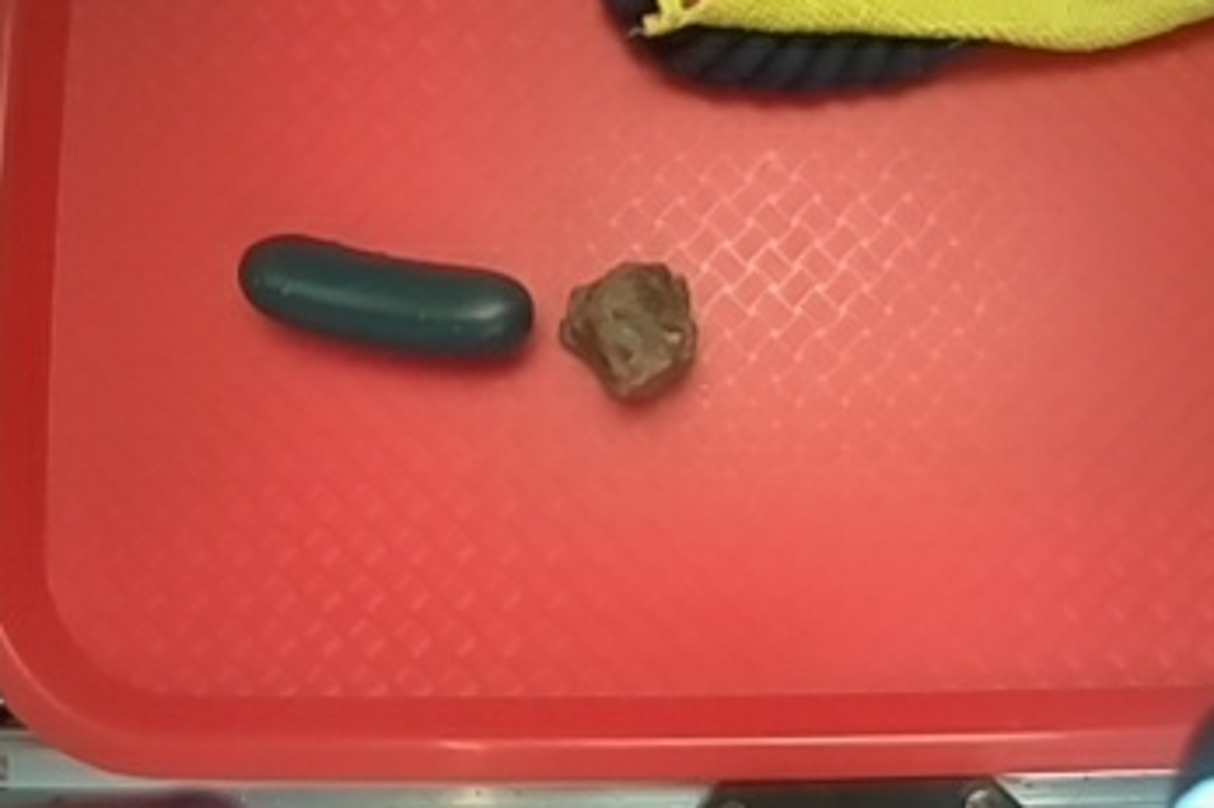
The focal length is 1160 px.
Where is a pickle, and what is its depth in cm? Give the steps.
Pixel: (386, 295)
Edge pixels: (238, 274), (530, 329)
Size in pixels = √((530 - 238)² + (329 - 274)²) = 297 px
Actual size ≈ 7.2 cm
Depth = focal length × actual size / size in pixels = 1160 × 7.2 / 297 = 28.1 cm
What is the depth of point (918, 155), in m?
0.297
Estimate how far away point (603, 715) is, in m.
0.284
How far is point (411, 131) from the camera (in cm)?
29.7
